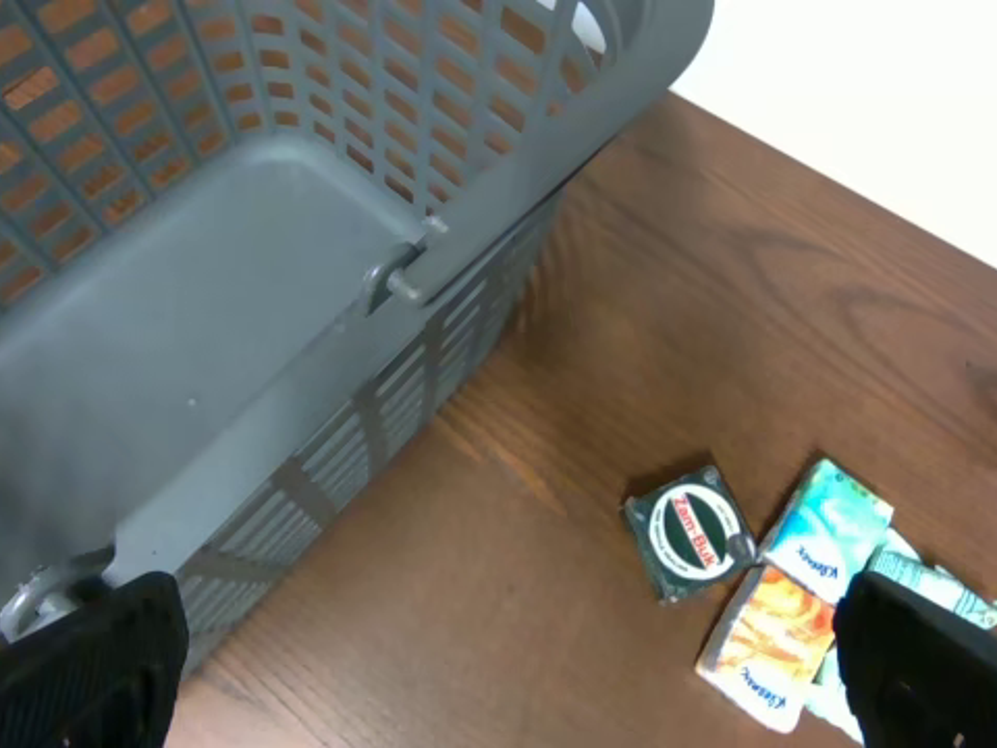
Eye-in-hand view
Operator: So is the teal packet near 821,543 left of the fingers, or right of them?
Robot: Right
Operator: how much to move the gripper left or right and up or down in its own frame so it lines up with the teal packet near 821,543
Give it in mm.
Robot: Right: 186 millimetres, down: 192 millimetres
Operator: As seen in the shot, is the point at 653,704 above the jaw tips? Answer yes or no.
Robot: No
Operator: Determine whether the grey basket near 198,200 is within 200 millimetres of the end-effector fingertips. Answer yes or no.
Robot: No
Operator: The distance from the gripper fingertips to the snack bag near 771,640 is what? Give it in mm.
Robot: Roughly 337 millimetres
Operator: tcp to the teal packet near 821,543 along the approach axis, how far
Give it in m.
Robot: Roughly 0.242 metres
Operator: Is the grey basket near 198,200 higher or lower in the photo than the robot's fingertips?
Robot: Higher
